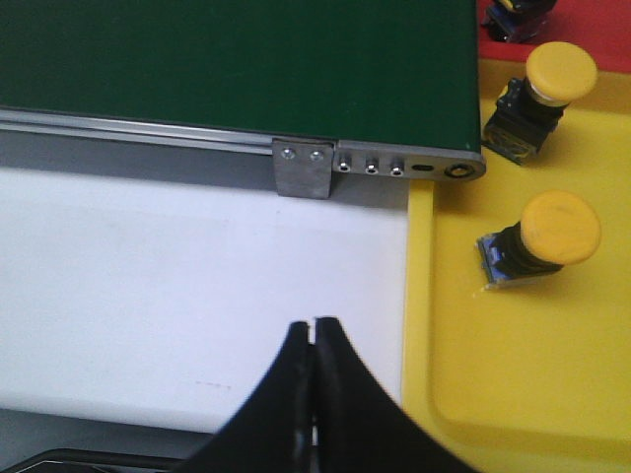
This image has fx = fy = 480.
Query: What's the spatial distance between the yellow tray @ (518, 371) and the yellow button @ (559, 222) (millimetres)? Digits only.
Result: 98
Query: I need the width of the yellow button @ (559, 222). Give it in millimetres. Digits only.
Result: 36
